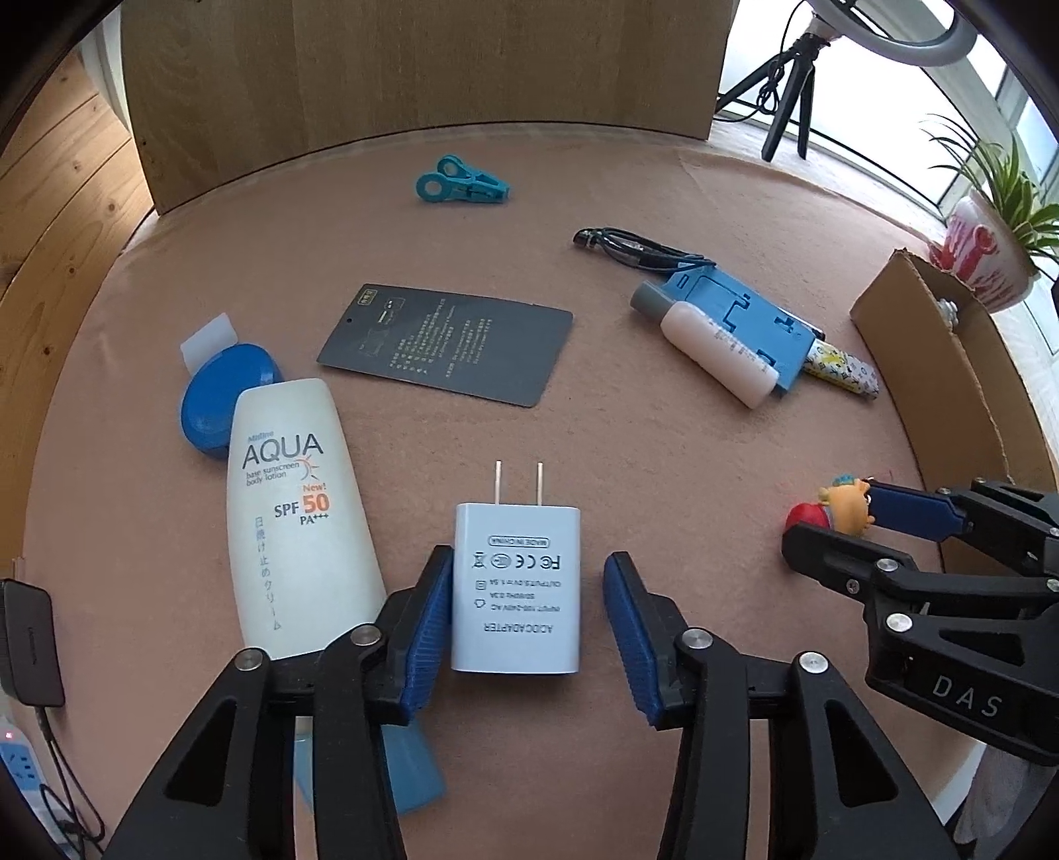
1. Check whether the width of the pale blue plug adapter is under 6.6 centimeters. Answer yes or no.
yes
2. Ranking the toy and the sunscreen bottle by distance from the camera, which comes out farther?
the toy
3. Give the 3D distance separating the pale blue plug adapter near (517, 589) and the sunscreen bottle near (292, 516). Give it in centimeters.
6.6 centimeters
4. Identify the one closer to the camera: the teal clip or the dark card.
the dark card
